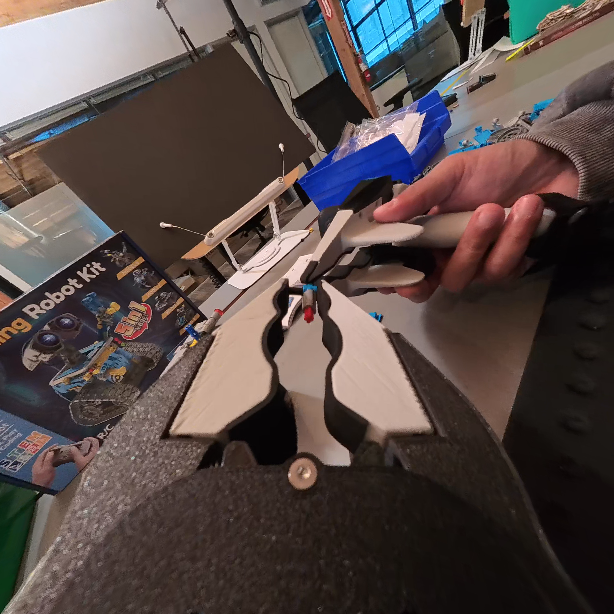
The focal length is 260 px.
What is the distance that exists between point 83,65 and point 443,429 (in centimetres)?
459.9

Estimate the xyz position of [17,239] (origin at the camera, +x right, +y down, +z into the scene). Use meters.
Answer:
(-3.270, -0.760, 2.909)

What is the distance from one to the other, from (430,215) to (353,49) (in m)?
4.782

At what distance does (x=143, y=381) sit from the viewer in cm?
43.0

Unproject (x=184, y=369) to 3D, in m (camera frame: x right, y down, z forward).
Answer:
(-0.038, 0.019, 0.080)

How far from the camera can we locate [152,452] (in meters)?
0.059

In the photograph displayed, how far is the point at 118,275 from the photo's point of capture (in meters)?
0.393

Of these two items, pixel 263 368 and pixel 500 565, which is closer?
pixel 500 565

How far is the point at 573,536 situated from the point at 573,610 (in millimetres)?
97

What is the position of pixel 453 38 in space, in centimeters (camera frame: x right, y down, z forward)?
(249.0, -456.4, 437.4)

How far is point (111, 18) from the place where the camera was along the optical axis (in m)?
2.940

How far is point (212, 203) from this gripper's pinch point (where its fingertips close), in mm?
450

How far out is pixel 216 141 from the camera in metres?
0.526

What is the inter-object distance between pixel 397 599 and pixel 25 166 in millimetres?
4669

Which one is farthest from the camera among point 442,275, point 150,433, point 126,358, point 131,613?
point 126,358

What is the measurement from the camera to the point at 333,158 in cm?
64.6

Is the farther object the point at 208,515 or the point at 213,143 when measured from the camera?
the point at 213,143

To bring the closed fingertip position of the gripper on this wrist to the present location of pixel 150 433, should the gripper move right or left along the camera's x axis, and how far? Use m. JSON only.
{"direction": "left", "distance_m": 0.038}

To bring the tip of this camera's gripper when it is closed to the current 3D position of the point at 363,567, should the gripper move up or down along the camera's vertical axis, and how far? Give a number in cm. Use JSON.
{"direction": "down", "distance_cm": 5.5}

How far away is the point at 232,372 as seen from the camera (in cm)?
7.9

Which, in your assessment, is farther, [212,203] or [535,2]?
[535,2]

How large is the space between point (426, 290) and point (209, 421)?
0.183 meters

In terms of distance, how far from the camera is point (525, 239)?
0.155 metres

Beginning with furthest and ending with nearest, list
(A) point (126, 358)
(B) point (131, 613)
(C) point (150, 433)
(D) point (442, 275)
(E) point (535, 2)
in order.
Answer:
(E) point (535, 2) → (A) point (126, 358) → (D) point (442, 275) → (C) point (150, 433) → (B) point (131, 613)

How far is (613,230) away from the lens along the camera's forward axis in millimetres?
180

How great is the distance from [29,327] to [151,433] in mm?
417

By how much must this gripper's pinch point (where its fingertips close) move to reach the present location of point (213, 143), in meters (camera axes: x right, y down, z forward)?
(-0.190, -0.318, 0.371)
